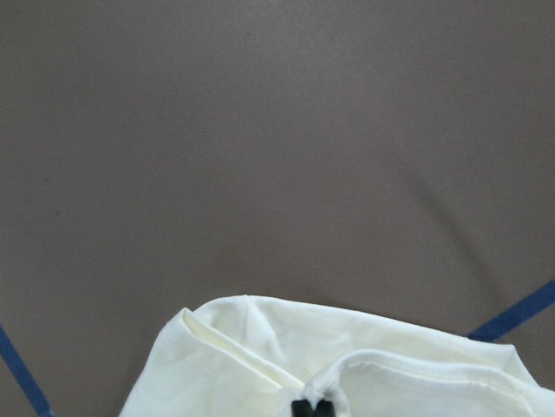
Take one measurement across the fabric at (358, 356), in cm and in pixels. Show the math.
Physical size ≈ 18.9 cm
Endpoints: (149, 356), (518, 356)
Size in pixels = 518 - 149 = 369 px
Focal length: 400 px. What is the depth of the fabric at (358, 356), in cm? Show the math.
Depth = focal length × physical size / size in pixels = 400 × 18.9 / 369 = 20.5 cm
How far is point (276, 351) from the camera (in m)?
0.20
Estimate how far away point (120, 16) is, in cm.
23.5
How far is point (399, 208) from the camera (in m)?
0.21
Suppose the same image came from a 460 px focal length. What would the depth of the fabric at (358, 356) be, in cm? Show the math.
Depth = focal length × physical size / size in pixels = 460 × 18.9 / 369 = 23.6 cm
